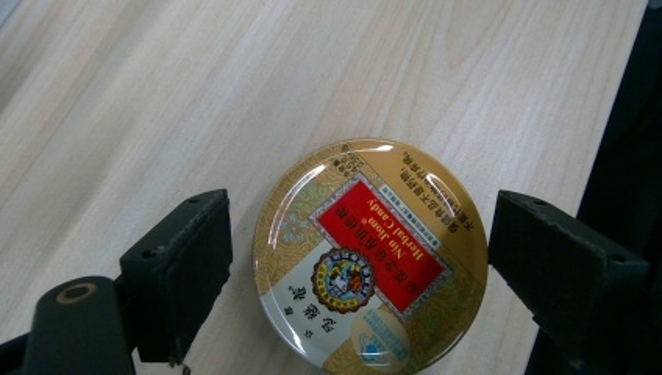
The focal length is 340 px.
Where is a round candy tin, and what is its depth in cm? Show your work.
Position in the image: (370, 244)
Opposite edges: (253, 256), (486, 256)
Span in pixels = 486 - 253 = 233 px
True span ~ 7.0 cm
Distance = focal length * true span / span in pixels = 340 * 7.0 / 233 = 10.2 cm
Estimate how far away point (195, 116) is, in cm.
12.8
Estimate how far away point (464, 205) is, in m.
0.105
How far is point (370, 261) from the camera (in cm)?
10.0
